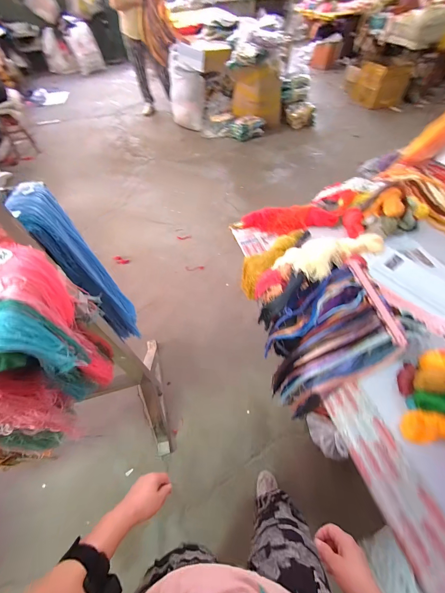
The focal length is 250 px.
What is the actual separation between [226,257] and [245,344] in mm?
739

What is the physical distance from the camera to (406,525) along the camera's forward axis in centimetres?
53.8

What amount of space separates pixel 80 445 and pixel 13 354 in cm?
105.9

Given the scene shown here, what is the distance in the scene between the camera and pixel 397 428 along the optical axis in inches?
24.97

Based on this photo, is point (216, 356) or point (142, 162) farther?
point (142, 162)

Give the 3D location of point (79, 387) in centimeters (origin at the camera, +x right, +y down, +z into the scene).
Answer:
(-40.7, 25.9, 69.6)

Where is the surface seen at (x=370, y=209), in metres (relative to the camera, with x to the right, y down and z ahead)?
(0.590, -0.348, 0.977)

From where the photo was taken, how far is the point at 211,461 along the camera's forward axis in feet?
3.625

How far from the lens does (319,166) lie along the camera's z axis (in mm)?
2219

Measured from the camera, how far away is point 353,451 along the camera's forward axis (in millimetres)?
622

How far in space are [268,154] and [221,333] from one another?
2.053 metres

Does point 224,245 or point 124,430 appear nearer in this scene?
point 124,430

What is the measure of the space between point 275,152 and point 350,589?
2882mm

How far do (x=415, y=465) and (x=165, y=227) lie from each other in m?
1.860

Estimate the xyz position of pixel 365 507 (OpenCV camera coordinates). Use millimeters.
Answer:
(549, 812, 943)

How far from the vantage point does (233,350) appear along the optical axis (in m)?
1.332

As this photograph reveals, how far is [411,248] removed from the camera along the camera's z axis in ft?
3.117

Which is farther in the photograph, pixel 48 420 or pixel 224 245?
pixel 224 245

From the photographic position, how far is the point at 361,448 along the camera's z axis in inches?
24.44

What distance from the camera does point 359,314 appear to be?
2.373 feet

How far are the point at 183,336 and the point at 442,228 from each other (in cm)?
129.3

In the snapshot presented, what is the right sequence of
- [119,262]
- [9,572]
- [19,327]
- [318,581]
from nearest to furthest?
1. [19,327]
2. [318,581]
3. [9,572]
4. [119,262]

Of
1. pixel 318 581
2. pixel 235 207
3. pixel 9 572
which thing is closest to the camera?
pixel 318 581
